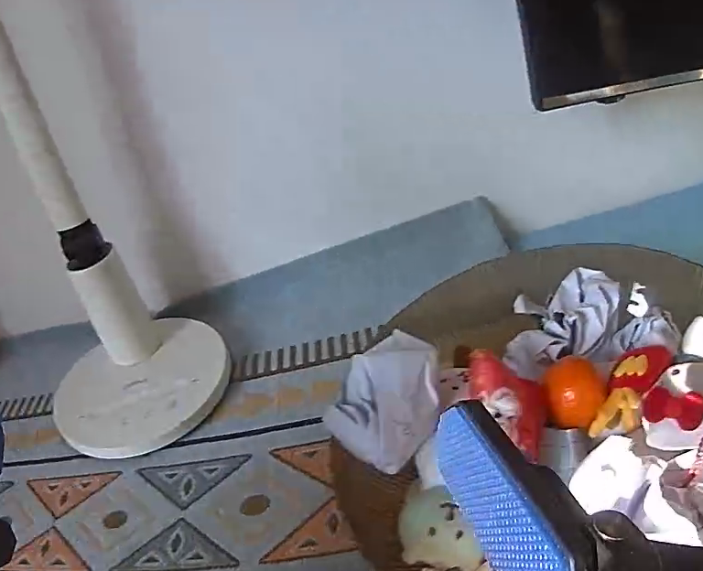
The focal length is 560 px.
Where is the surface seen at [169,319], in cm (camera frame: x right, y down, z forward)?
(-16.6, 3.3, 50.2)

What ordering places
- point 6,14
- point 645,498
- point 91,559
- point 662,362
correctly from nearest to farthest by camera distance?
point 645,498
point 662,362
point 91,559
point 6,14

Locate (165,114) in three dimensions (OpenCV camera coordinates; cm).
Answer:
(-14.8, -14.0, 42.7)

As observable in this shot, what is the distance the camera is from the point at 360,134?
459 millimetres

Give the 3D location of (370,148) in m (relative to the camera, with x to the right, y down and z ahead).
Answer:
(0.018, -0.114, 0.467)

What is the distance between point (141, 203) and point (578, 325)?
0.365 metres

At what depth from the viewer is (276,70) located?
0.421 m

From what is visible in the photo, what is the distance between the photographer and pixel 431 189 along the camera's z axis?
494mm

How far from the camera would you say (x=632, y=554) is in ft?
0.236

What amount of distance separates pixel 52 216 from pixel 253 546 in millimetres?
284

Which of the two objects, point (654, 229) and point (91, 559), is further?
point (654, 229)

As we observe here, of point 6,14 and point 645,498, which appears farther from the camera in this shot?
point 6,14

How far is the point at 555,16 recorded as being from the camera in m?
0.326

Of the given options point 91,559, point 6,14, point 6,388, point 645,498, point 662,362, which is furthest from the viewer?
point 6,388

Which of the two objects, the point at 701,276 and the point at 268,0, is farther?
the point at 268,0

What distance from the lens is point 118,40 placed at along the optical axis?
0.387m

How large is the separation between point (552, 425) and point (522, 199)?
0.277 metres

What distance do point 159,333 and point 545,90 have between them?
0.376 meters

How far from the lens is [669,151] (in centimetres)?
49.9

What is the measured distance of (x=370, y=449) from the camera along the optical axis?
0.272 metres

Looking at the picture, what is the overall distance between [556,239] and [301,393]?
0.279 m

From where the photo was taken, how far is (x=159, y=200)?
468 mm

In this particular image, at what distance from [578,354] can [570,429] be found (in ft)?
0.200
